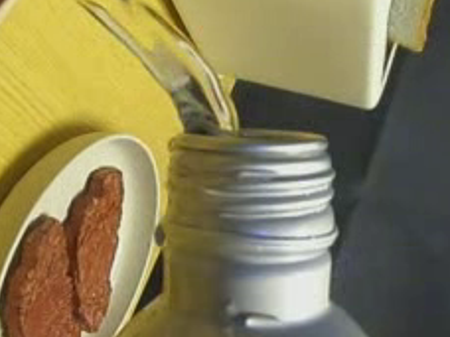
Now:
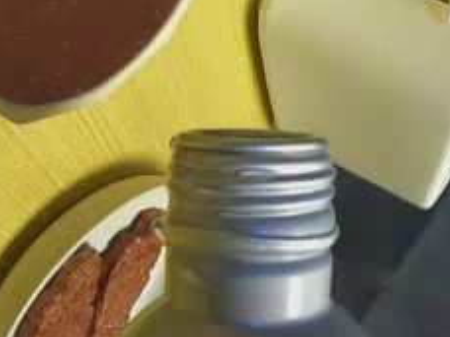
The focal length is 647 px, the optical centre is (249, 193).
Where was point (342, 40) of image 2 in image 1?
out of view
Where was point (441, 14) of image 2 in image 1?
out of view
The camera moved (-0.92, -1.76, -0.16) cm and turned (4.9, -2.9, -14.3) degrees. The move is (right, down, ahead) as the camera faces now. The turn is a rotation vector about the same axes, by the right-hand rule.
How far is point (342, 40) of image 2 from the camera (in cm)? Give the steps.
Same point in image 1: out of view, so can't triangulate
Depth by eye ≈ 39.1 cm
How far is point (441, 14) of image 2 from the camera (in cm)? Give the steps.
Same point in image 1: out of view, so can't triangulate
Depth by eye ≈ 37.5 cm
